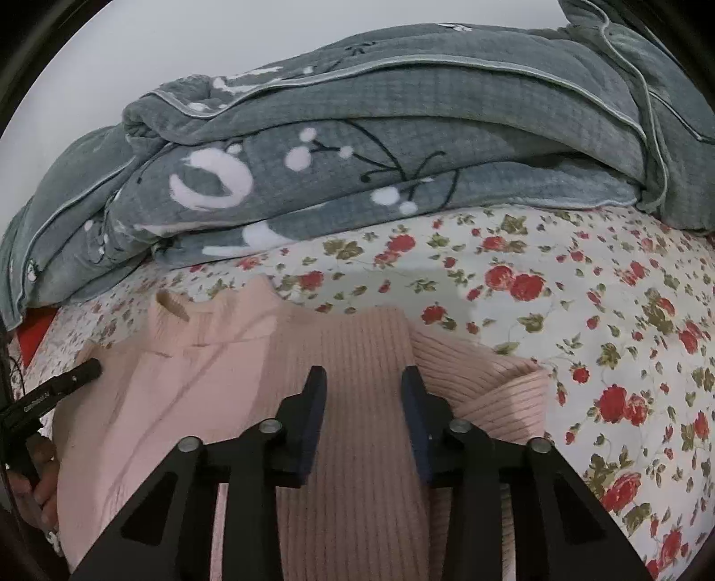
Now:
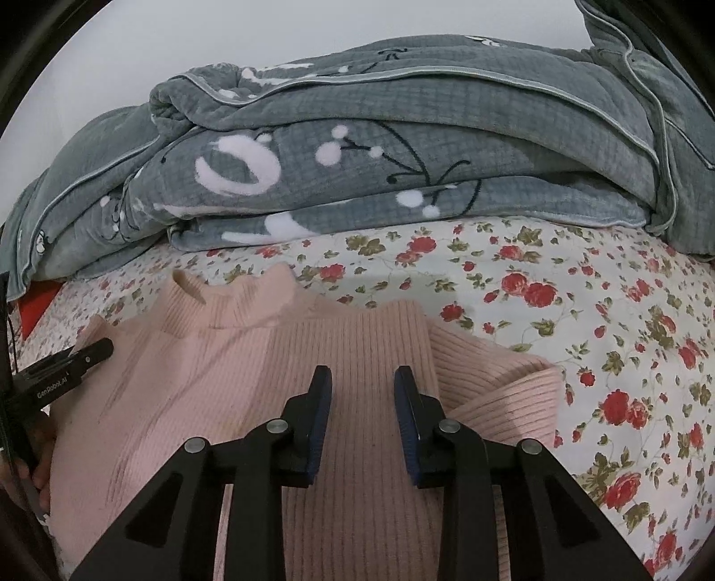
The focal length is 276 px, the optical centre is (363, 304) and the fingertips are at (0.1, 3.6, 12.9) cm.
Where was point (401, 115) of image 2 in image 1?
[368, 112]
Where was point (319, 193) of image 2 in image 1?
[293, 199]
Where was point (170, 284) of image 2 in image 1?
[154, 305]
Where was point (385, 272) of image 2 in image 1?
[363, 275]
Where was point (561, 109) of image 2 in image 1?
[538, 89]
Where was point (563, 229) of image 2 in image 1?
[549, 215]
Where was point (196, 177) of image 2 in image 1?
[171, 194]
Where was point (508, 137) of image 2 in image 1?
[484, 123]
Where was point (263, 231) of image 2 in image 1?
[242, 243]
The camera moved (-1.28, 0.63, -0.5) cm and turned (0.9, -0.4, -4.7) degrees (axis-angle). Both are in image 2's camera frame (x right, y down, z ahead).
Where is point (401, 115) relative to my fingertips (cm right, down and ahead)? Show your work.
In image 1: (368, 112)
Lens distortion: too large to triangulate
Depth ≈ 18.0 cm
Right of the camera ≈ 3.0 cm
Down from the camera ≈ -14.9 cm
Offset = (right, down, depth) - fingertips = (3.0, -14.9, 18.0) - (0.1, 3.6, 12.9) = (2.9, -18.5, 5.1) cm
Between the fingers? no
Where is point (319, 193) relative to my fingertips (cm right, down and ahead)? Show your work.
In image 1: (293, 199)
Lens distortion: too large to triangulate
Depth ≈ 22.8 cm
Right of the camera ≈ -3.8 cm
Down from the camera ≈ -9.8 cm
Offset = (right, down, depth) - fingertips = (-3.8, -9.8, 22.8) - (0.1, 3.6, 12.9) = (-3.9, -13.4, 9.9) cm
Between the fingers? no
